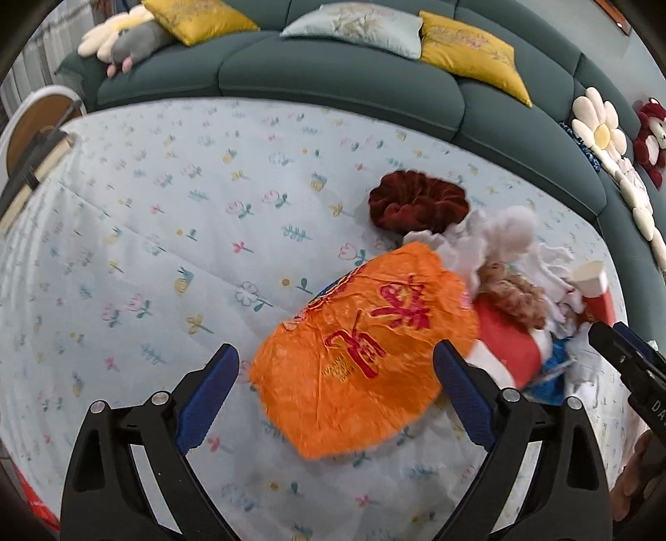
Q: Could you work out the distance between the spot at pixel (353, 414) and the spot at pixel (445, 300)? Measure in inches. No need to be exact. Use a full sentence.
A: distance from the spot at pixel (353, 414) to the spot at pixel (445, 300) is roughly 3 inches
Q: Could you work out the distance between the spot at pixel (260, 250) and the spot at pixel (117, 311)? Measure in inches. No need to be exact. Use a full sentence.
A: distance from the spot at pixel (260, 250) to the spot at pixel (117, 311) is roughly 5 inches
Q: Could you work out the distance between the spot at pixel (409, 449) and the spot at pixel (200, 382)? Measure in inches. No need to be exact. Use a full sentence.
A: distance from the spot at pixel (409, 449) to the spot at pixel (200, 382) is roughly 5 inches
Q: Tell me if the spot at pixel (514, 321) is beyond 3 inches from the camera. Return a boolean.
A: true
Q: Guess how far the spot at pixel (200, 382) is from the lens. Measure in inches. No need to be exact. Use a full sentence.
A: The spot at pixel (200, 382) sits 3 inches from the camera.
